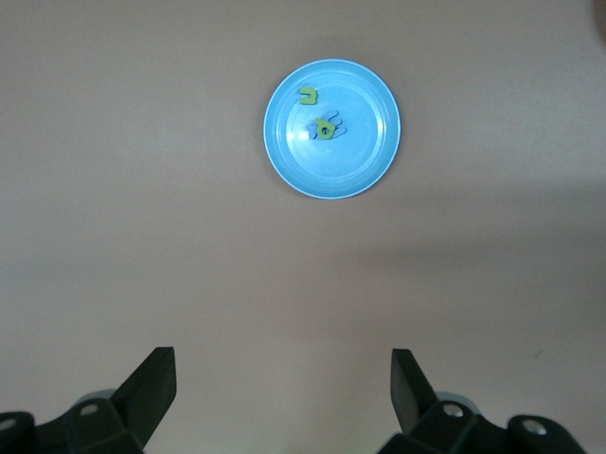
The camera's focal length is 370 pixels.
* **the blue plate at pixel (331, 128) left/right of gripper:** right
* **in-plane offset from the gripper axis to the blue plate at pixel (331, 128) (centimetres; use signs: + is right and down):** [4.8, -18.0]
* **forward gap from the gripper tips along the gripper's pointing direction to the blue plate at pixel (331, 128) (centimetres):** 39.4
